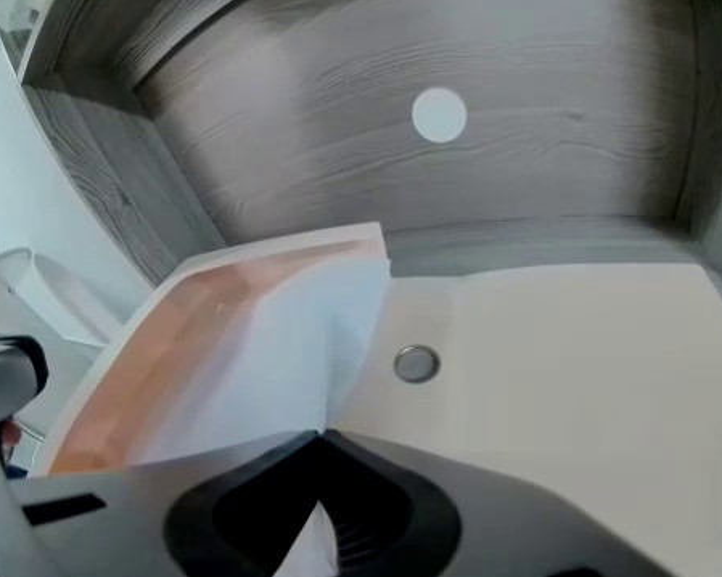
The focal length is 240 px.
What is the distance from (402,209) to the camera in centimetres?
26.7

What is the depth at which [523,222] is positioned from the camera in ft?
0.80

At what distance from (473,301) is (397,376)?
8.2cm

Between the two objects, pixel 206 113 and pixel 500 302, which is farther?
pixel 206 113

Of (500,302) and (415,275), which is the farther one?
(415,275)

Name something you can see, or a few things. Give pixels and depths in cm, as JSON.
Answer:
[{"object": "round metal snap", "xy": [415, 364], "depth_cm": 15.0}]

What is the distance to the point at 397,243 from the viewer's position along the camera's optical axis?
0.28 m

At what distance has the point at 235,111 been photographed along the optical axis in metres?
0.21

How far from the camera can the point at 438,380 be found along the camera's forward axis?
0.456 feet

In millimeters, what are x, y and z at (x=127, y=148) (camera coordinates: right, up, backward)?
(-253, 169, -184)

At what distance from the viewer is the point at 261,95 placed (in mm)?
199

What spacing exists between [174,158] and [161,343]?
241mm

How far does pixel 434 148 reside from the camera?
0.22m

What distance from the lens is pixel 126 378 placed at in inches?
5.19

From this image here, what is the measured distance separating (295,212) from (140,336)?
0.705ft

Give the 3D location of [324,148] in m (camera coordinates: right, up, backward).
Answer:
(-0.034, 0.144, -0.233)

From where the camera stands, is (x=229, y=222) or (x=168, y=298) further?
(x=229, y=222)

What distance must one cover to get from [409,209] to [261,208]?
0.18 meters
